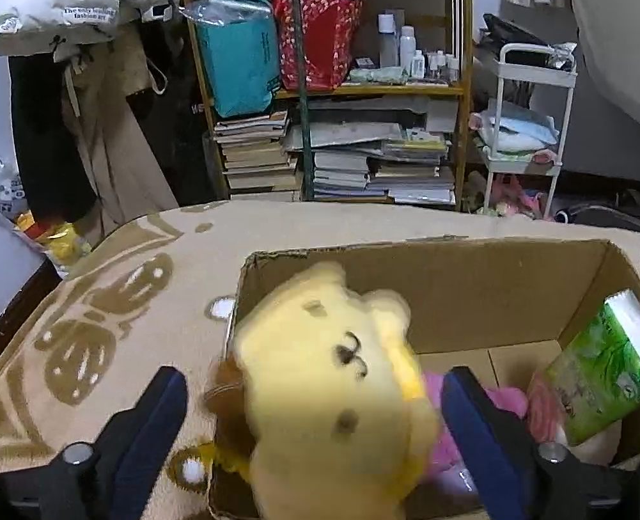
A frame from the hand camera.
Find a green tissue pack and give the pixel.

(608, 368)

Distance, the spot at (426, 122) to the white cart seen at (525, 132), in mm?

~295 mm

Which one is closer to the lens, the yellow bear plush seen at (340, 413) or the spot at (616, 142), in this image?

The yellow bear plush seen at (340, 413)

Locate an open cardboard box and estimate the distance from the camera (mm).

(481, 285), 238 mm

